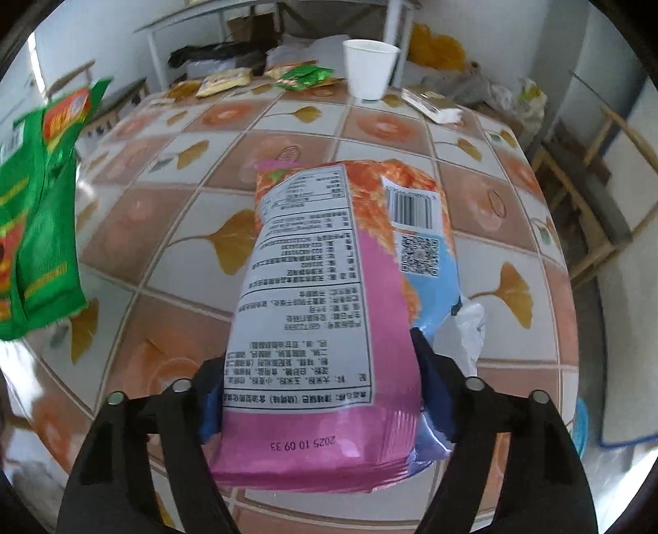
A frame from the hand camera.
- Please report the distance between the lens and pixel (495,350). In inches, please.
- 4.8 inches
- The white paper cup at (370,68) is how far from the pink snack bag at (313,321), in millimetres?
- 329 millimetres
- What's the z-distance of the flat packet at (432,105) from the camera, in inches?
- 10.0 inches
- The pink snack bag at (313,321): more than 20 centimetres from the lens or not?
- No
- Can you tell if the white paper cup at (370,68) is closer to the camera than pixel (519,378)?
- No
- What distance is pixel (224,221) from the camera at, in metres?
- 0.164 metres
